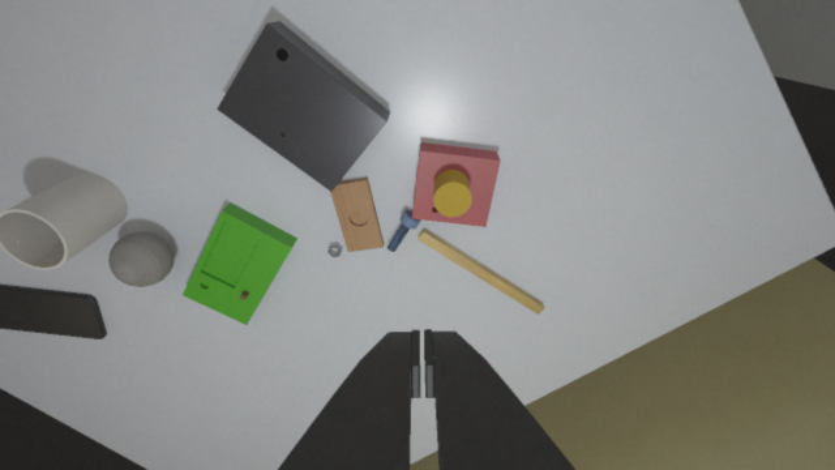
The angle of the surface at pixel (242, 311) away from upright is 90°.
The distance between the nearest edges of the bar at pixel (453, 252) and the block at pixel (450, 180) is 2.5 centimetres.
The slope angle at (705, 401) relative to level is 90°.
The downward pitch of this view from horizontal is 61°.
